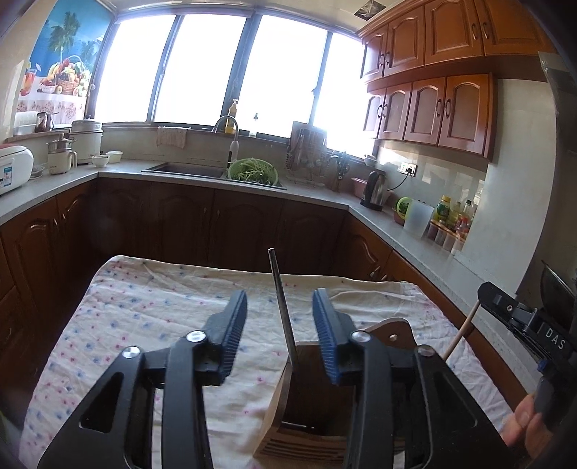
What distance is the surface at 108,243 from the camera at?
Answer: about 101.8 centimeters
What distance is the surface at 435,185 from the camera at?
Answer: about 119.0 centimeters
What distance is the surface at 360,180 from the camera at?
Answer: about 152.3 centimeters
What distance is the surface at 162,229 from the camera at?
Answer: about 107.2 centimeters
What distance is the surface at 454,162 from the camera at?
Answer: about 102.2 centimeters
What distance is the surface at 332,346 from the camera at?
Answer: about 7.5 centimeters
